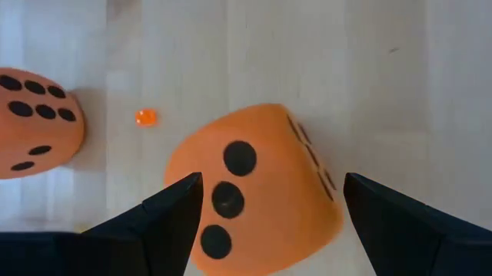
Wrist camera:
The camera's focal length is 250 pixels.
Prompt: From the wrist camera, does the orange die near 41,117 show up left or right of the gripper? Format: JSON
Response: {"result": "left"}

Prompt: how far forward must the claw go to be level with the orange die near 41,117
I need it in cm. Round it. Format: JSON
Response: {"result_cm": 10}

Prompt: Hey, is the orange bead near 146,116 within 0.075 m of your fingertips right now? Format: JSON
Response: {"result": false}

